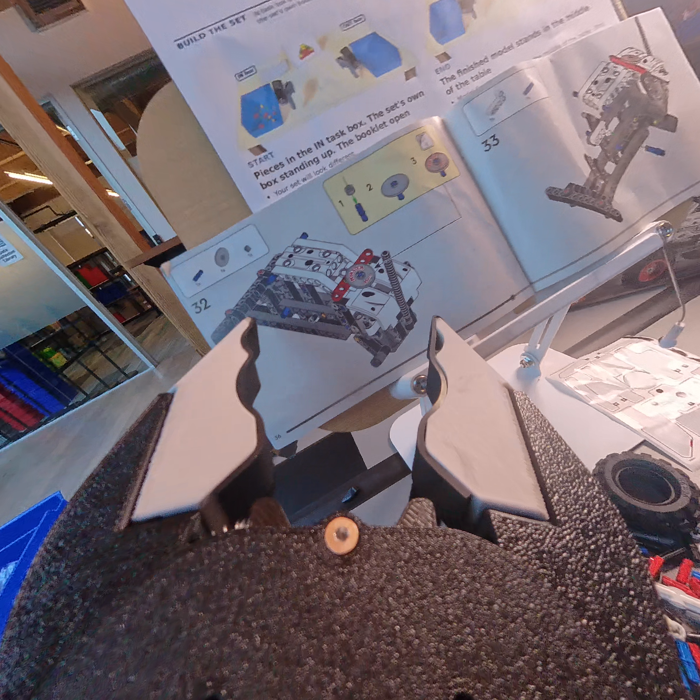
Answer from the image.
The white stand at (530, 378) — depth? The picture puts the white stand at (530, 378) at a depth of 0.335 meters.
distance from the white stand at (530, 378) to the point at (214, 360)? distance from the white stand at (530, 378) to the point at (214, 360) is roughly 0.345 meters
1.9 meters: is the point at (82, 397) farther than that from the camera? yes
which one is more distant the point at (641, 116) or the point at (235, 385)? Of the point at (641, 116) and the point at (235, 385), the more distant from the viewpoint is the point at (641, 116).
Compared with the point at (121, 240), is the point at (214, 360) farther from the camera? no
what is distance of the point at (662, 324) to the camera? The range from the camera to the point at (662, 324) is 0.329 meters.
